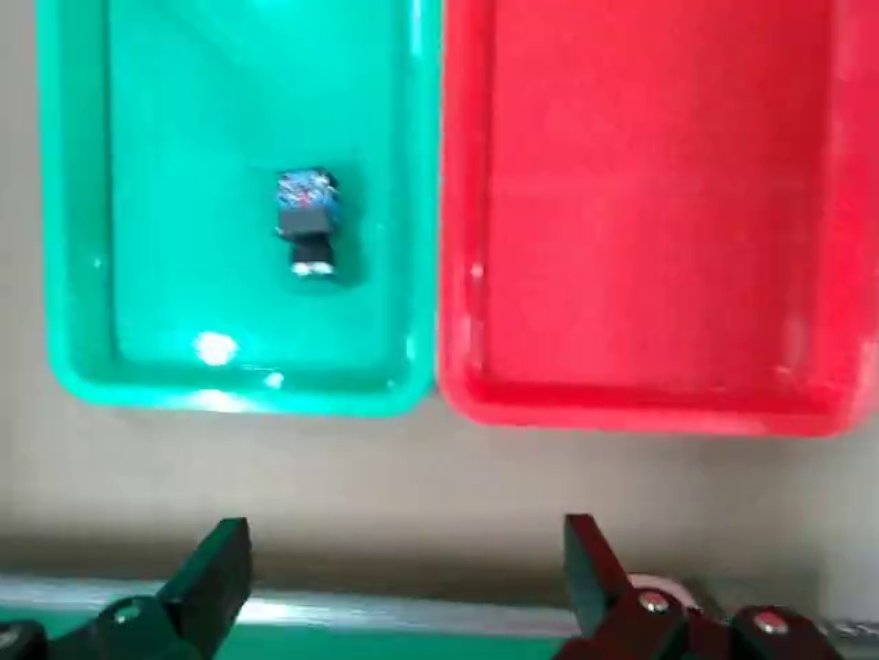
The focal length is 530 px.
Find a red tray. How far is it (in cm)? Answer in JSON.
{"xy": [646, 206], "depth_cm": 34.3}
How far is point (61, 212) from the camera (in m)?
0.354
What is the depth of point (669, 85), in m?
0.337
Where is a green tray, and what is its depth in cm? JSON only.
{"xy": [165, 316], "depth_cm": 37.8}
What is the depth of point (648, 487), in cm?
35.6
